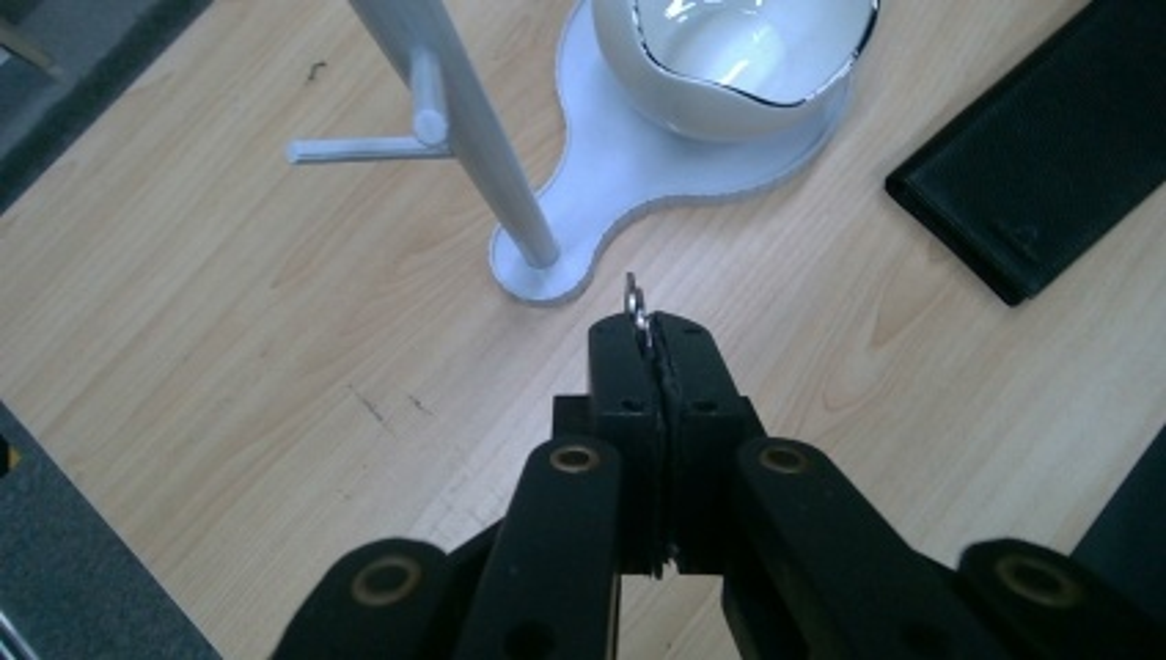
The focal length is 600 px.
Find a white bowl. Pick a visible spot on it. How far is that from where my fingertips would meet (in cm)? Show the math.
Where the fingertips would meet: at (634, 369), depth ≈ 11.4 cm
White bowl: at (730, 67), depth ≈ 33.7 cm
Forward = object depth - fingertip depth = 33.7 - 11.4 = 22.3 cm
Right of the fingertips ≈ 7.3 cm
Down from the fingertips ≈ -15.6 cm
Total distance = √(forward² + right² + down²) = √(22.3² + 7.3² + (-15.6)²) = 28.2 cm
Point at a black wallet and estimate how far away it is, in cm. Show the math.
Position in the image: (1038, 169)
Opposite edges: (1007, 75), (1127, 211)
Apparent size = √((1127 - 1007)² + (211 - 75)²) = 181 px
Actual size ≈ 9.2 cm
Distance = focal length · actual size / apparent size = 600 · 9.2 / 181 = 30.5 cm
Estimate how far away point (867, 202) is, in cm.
32.8
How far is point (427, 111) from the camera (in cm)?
13.1
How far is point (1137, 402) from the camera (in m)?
0.29
